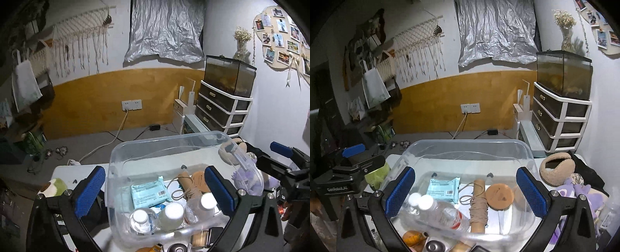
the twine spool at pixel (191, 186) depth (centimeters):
37.2
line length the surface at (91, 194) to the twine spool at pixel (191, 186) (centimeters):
37.2
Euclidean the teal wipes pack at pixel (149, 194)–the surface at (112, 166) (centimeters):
18.5
